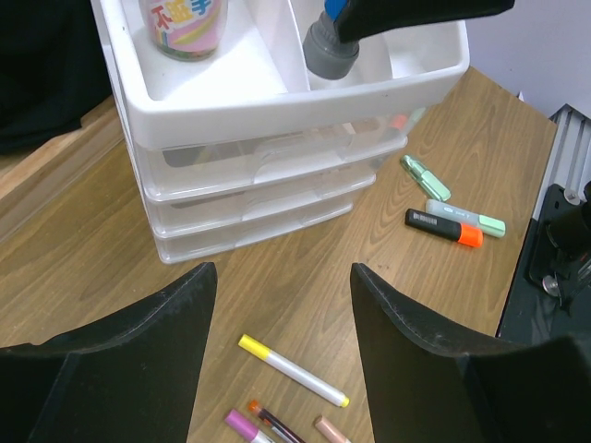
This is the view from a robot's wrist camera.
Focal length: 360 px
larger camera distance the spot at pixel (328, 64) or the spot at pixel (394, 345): the spot at pixel (328, 64)
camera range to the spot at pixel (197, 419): 32.0 cm
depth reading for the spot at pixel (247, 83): 22.8 cm
